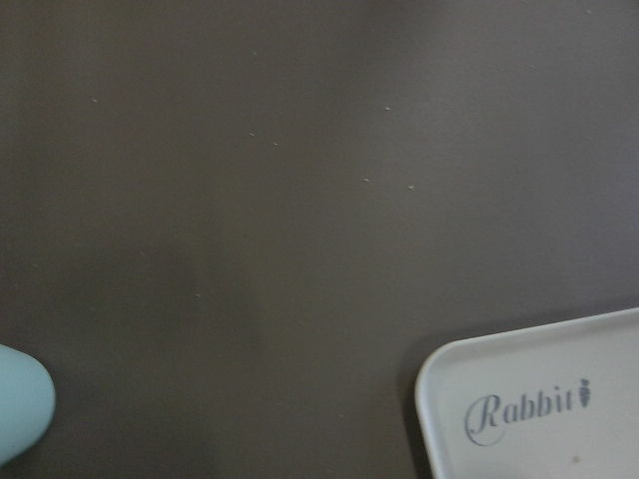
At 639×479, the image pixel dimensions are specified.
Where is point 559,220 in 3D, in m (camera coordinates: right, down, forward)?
(0.169, -0.016, 0.328)

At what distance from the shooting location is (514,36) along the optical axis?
36.8cm

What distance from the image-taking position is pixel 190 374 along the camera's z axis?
279 mm

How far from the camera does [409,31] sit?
1.182ft

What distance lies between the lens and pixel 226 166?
1.039 ft

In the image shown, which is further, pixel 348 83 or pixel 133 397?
pixel 348 83

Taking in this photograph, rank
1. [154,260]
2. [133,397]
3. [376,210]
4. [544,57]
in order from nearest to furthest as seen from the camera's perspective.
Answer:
[133,397] → [154,260] → [376,210] → [544,57]

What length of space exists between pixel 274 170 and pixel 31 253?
0.162 meters

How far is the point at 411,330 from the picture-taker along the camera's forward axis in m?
0.297

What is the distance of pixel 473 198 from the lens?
32.7cm

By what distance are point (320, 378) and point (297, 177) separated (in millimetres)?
134

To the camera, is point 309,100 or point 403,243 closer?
point 403,243

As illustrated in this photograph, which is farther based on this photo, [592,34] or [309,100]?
[592,34]

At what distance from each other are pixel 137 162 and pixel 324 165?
127 millimetres

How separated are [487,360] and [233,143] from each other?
222 mm

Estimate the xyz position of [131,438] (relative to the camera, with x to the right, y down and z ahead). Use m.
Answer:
(-0.109, 0.113, 0.267)

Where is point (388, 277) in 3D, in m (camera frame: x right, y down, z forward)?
(0.045, 0.023, 0.305)

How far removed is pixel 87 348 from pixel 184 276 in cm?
7.0

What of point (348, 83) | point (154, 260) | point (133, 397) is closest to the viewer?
point (133, 397)

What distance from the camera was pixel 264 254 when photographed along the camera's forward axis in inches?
11.91

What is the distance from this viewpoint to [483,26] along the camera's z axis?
368mm

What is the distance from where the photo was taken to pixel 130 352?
0.279m

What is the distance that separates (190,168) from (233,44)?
103 mm
